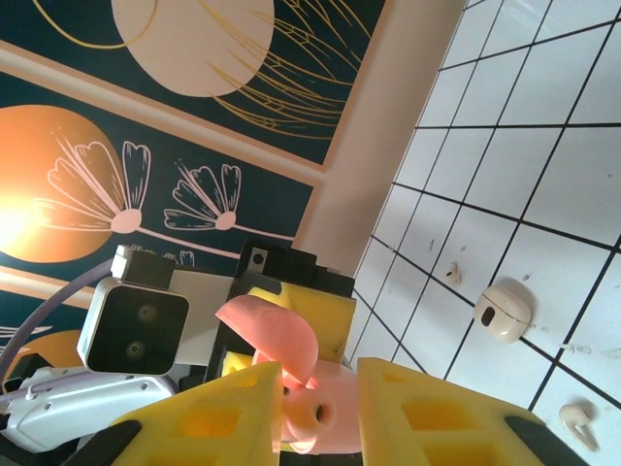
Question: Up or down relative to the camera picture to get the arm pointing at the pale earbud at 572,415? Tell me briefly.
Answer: Down, toward the pale earbud at 572,415.

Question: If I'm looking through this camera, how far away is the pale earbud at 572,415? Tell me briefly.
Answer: 28.4 centimeters, roughly.

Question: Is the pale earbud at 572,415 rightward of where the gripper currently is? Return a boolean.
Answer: True

